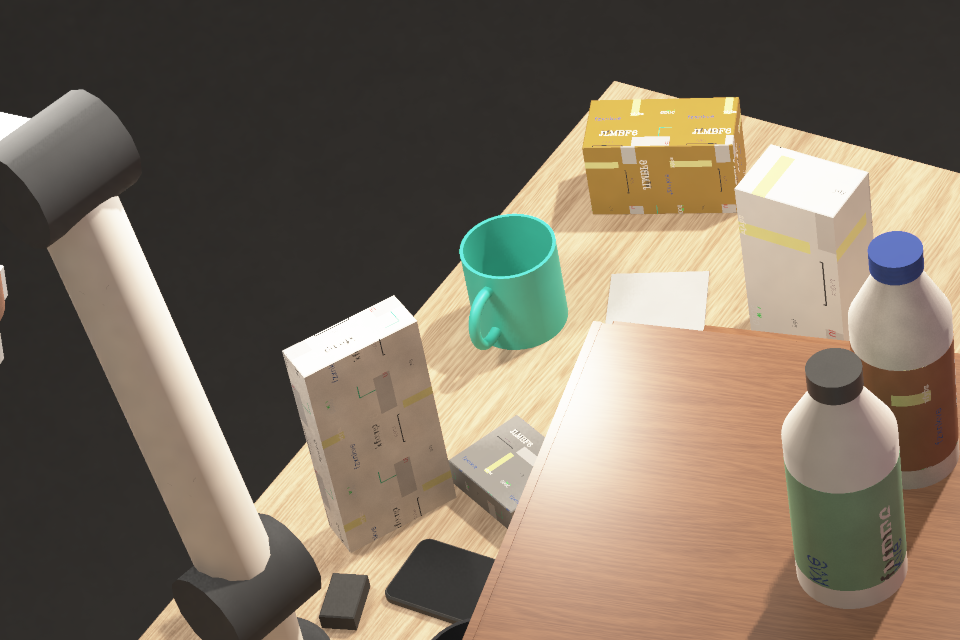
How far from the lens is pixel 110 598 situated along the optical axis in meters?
3.566

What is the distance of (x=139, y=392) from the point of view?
80.19 inches

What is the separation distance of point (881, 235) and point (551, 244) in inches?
36.67

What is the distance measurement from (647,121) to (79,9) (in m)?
2.098

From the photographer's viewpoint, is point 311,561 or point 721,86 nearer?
point 311,561

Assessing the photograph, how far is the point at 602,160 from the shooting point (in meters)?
2.569

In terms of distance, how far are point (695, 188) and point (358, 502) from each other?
0.467 m

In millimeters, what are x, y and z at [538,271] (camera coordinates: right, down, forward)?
(50, -41, 2450)

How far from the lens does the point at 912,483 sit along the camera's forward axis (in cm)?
164.8

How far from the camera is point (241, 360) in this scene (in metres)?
3.849

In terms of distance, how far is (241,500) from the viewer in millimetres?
2115

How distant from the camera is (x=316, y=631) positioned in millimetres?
2249

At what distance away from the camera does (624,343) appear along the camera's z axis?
177.5 centimetres

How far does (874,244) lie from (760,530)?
0.187 meters

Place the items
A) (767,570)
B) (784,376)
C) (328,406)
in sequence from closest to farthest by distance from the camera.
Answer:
1. (767,570)
2. (784,376)
3. (328,406)

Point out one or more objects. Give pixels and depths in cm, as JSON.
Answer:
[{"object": "bottle", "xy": [844, 486], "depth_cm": 152.6}]

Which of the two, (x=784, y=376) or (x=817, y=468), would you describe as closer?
(x=817, y=468)

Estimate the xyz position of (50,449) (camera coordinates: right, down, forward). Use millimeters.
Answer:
(-564, 170, 3778)
